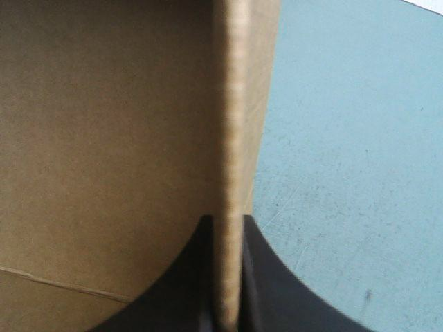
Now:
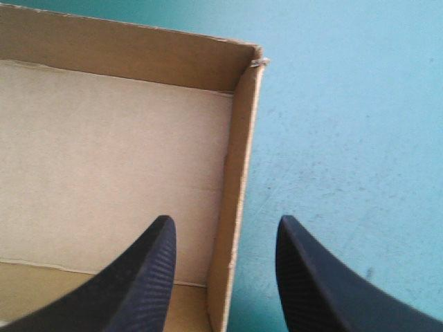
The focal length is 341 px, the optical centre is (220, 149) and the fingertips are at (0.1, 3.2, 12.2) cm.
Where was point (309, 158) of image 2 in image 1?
[314, 182]
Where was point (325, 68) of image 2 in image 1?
[330, 106]
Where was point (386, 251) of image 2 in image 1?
[384, 275]
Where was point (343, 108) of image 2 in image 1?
[345, 141]
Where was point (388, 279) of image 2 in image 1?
[386, 303]
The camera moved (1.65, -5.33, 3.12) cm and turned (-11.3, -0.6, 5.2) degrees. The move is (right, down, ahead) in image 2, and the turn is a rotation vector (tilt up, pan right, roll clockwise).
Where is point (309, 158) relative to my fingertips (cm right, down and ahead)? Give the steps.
Match in image 1: (314, 182)
Lens distortion: small
Corrected for the turn = (314, 182) rotated by (11.3, 0.6, -5.2) degrees = (318, 106)
Shift in y = 106 - 158 = -52 px
Pixels from centre = 106 - 149 = -43 px
Depth = (focal length * move down - pixels from centre * move ahead) / shift = (341 * (-5.33) - (-43) * 3.12) / (-52) = (-1817.53 - (-134.16)) / (-52) = -1683.37 / (-52) = 32.4 cm
Right of the camera = (x - centre x) * depth / focal length = (309 - 220) * 32.4 / 341 = 8.5 cm
Down from the camera = (y - centre y) * depth / focal length = (158 - 149) * 32.4 / 341 = 0.9 cm
From the fingertips = (right, down, depth) - fingertips = (8.5, 0.9, 32.4) - (0.1, 3.2, 12.2) = (8.4, -2.3, 20.2) cm
If I closed now, would that point be between the fingertips? no
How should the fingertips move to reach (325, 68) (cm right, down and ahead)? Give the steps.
Match in image 1: (330, 106)
Lens distortion: small
Corrected for the turn = (330, 106) rotated by (11.3, 0.6, -5.2) degrees = (332, 24)
Shift in y = 24 - 68 = -44 px
Pixels from centre = 24 - 149 = -125 px
Depth = (focal length * move down - pixels from centre * move ahead) / shift = (341 * (-5.33) - (-125) * 3.12) / (-44) = (-1817.53 - (-390)) / (-44) = -1427.53 / (-44) = 32.4 cm
Right of the camera = (x - centre x) * depth / focal length = (325 - 220) * 32.4 / 341 = 10.0 cm
Down from the camera = (y - centre y) * depth / focal length = (68 - 149) * 32.4 / 341 = -7.7 cm
From the fingertips = (right, down, depth) - fingertips = (10.0, -7.7, 32.4) - (0.1, 3.2, 12.2) = (9.9, -10.9, 20.2) cm
If I closed now, would that point be between the fingertips? no
